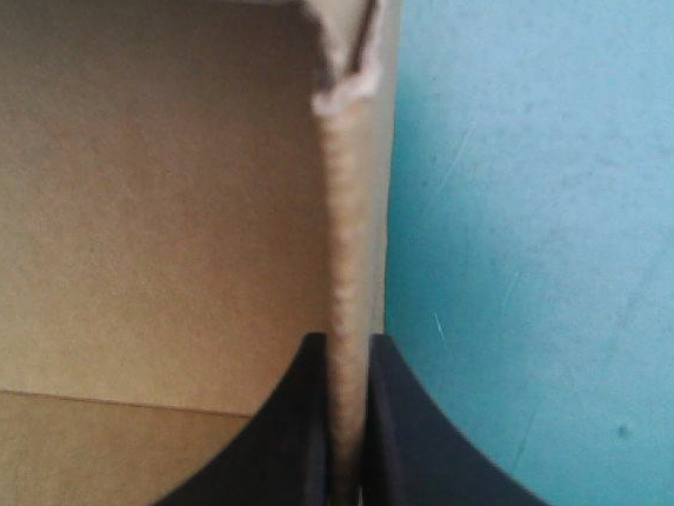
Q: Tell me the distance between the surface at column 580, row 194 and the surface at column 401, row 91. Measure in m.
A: 0.076
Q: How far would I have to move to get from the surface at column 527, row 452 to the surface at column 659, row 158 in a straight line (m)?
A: 0.118
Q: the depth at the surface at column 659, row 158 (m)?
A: 0.205
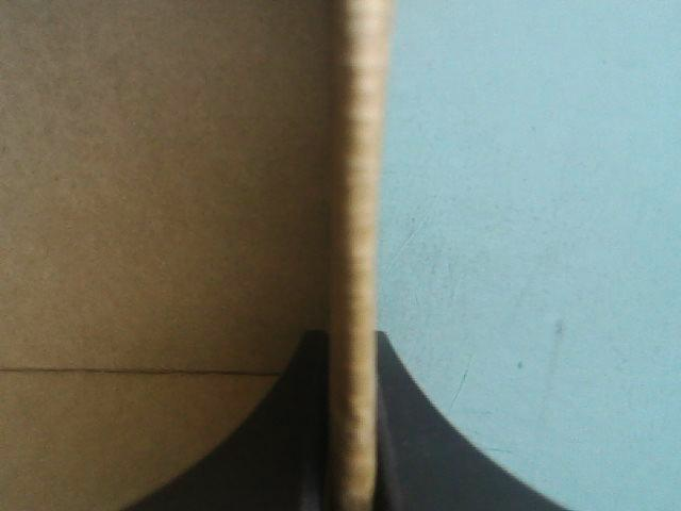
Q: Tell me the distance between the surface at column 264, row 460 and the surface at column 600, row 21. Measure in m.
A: 0.456
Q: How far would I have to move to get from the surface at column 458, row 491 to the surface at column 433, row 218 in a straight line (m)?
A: 0.304
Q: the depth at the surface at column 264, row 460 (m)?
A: 0.070
